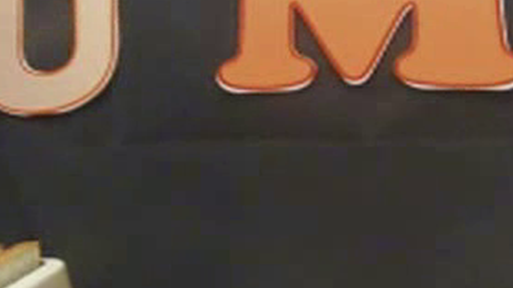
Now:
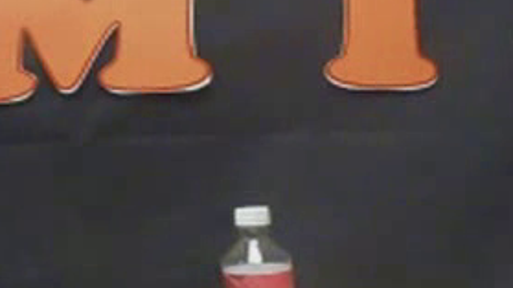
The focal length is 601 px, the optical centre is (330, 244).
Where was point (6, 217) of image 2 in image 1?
[281, 224]
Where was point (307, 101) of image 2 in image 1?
out of view
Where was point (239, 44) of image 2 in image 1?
out of view
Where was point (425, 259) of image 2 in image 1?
out of view
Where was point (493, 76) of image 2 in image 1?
out of view
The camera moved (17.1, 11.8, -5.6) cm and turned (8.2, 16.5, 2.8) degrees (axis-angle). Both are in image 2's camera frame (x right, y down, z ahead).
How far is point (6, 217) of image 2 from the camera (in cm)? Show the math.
In image 1: (281, 224)
Lens distortion: too large to triangulate
Depth ≈ 70.2 cm
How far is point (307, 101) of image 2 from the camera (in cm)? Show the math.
In image 1: out of view, so can't triangulate
Depth ≈ 75.7 cm
